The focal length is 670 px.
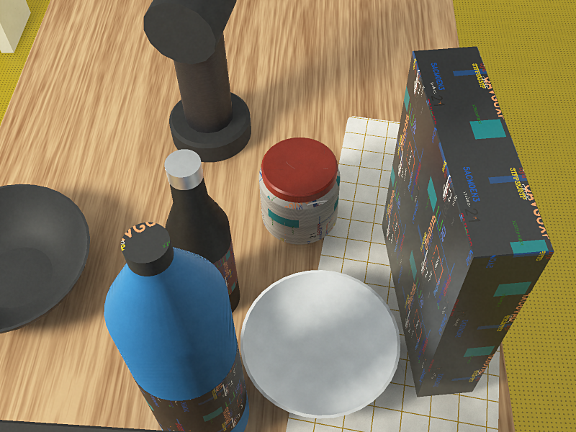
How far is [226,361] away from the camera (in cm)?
50.7

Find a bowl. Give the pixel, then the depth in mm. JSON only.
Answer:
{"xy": [320, 344], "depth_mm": 698}

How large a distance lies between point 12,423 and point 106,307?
277 mm

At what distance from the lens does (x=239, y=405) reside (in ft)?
1.95

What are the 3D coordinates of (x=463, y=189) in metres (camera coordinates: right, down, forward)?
(0.127, -0.019, 0.483)

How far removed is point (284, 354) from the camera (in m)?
0.69

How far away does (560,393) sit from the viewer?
5.009 ft

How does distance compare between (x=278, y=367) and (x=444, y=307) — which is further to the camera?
(x=278, y=367)

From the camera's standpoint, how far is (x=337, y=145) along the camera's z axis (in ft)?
2.83

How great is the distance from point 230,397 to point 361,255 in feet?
0.88

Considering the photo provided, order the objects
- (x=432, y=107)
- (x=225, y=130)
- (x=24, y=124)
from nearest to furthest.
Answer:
(x=432, y=107)
(x=225, y=130)
(x=24, y=124)

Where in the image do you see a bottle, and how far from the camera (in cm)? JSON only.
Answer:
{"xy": [177, 334], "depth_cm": 44.1}

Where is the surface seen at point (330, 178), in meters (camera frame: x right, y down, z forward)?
(0.045, -0.040, 0.709)

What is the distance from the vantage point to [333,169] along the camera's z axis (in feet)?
2.35

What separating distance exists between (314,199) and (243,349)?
17.3cm

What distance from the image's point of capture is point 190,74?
0.75 meters

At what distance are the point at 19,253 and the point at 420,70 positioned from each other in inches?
19.65

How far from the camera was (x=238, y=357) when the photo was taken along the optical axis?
551 mm

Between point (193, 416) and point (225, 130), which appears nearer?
point (193, 416)
